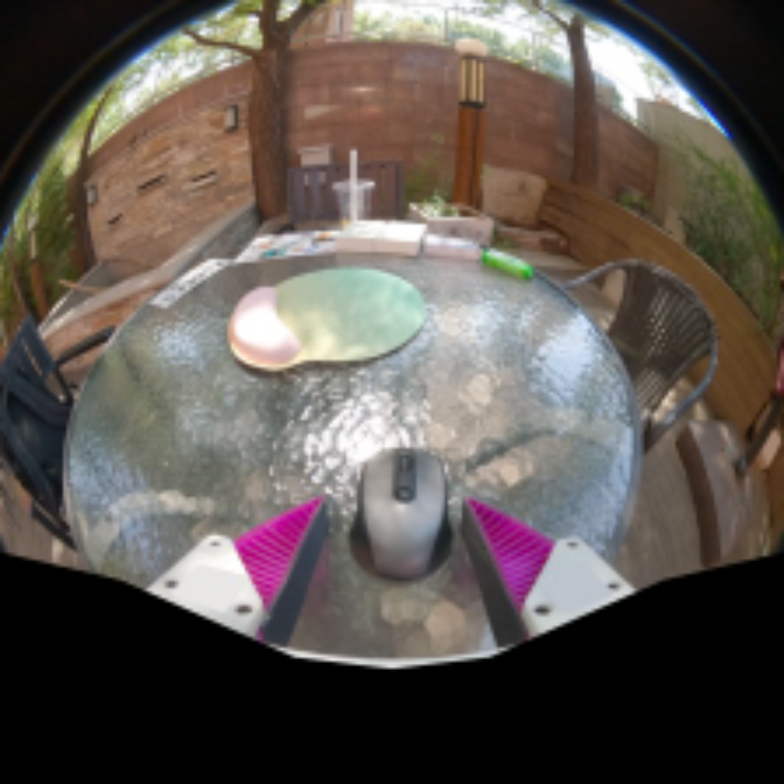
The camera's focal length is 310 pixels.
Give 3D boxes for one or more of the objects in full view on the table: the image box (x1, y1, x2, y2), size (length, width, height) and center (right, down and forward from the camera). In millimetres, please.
gray computer mouse: [350, 448, 452, 581], [81, 62, 36], [9, 74, 177] mm

